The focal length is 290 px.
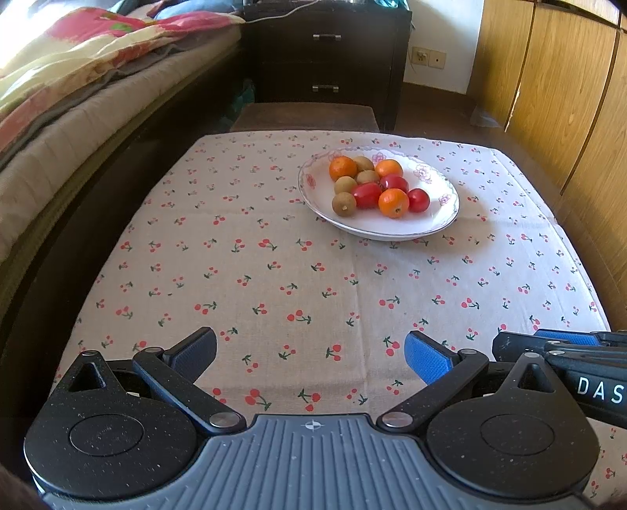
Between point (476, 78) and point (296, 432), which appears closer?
point (296, 432)

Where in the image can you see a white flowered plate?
(392, 232)

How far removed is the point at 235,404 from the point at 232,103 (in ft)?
2.806

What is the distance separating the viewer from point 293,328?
232mm

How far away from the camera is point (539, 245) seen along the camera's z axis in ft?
0.971

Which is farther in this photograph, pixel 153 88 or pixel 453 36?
pixel 453 36

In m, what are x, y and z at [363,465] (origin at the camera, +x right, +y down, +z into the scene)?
(0.010, 0.039, 0.047)

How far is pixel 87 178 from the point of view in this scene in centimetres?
27.5

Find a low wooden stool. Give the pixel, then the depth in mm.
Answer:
(306, 116), 522 mm

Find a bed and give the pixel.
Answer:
(78, 102)

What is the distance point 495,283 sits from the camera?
0.262 meters

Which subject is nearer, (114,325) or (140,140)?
(114,325)

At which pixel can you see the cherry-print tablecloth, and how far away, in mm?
[274,275], 267 mm

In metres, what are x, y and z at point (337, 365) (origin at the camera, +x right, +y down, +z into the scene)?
(0.019, 0.075, 0.212)

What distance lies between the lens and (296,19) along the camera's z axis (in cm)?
70.5

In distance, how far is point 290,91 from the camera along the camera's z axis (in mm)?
917

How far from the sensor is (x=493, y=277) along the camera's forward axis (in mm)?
267

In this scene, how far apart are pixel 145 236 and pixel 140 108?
230mm

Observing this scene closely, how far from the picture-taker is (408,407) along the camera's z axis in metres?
0.065

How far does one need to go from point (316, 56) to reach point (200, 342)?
1.019m

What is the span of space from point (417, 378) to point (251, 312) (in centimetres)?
14.4
